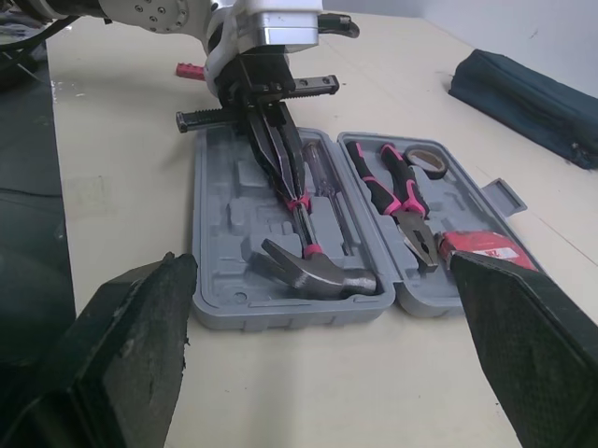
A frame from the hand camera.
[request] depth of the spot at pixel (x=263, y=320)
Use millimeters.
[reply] Depth: 192 mm.
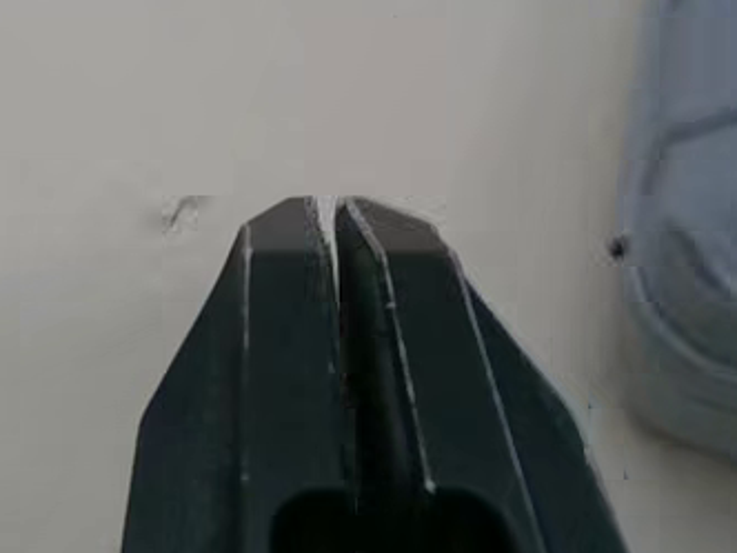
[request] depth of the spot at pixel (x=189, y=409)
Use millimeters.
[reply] Depth: 64 mm.
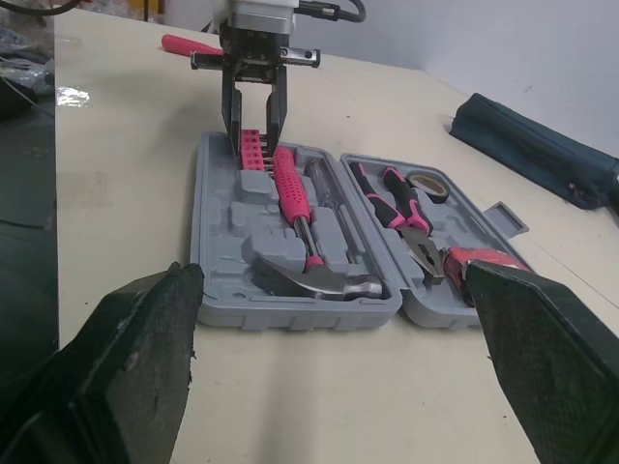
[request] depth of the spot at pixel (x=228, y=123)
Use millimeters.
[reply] Depth: 301 mm.
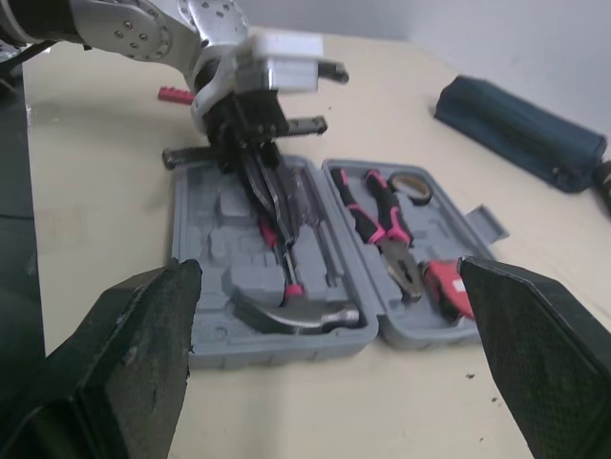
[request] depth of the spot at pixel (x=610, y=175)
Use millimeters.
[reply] Depth: 514 mm.
